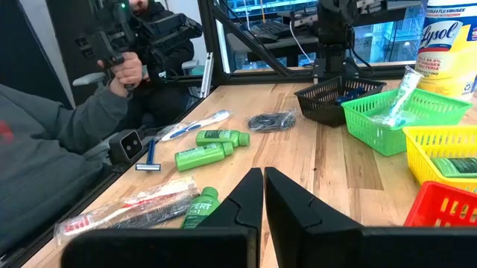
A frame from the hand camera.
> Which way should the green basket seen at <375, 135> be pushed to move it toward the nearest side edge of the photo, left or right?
Right.
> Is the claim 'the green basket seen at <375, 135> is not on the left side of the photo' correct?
Yes.
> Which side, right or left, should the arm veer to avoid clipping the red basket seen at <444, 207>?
Left.
